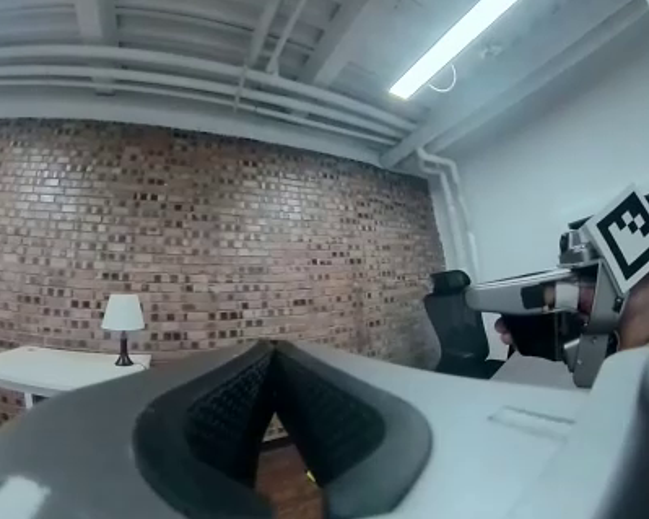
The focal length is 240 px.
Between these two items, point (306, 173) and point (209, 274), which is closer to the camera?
point (209, 274)

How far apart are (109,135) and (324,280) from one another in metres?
2.00

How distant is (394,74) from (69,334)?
10.764ft

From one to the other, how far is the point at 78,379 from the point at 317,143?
7.964 ft

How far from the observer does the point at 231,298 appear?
5.106 feet

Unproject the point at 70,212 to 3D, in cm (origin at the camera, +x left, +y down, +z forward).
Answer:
(157.9, -24.4, 100.5)

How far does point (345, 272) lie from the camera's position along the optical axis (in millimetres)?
2102

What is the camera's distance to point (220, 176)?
1.62 m

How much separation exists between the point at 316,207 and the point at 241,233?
70.4cm

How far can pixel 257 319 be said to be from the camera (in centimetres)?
163.4

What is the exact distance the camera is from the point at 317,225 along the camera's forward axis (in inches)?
79.59

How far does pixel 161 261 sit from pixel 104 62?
1.59 metres

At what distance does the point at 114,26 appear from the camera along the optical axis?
2.670ft

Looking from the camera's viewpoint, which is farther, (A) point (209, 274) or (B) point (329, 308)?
(B) point (329, 308)

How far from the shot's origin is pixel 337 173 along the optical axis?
88.65 inches

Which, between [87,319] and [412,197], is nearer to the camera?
[87,319]

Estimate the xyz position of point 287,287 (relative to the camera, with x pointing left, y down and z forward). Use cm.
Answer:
(26.9, 20.7, 178.9)

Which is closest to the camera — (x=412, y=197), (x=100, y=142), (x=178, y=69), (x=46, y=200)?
(x=46, y=200)

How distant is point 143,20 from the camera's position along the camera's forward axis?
0.92 meters

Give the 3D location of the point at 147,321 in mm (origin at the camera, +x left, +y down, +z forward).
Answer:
(1048, 418, 1238)

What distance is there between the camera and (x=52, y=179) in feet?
3.04

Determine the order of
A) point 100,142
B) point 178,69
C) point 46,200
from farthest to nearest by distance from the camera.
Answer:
point 178,69
point 100,142
point 46,200

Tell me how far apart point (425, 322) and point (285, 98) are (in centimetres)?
249.9
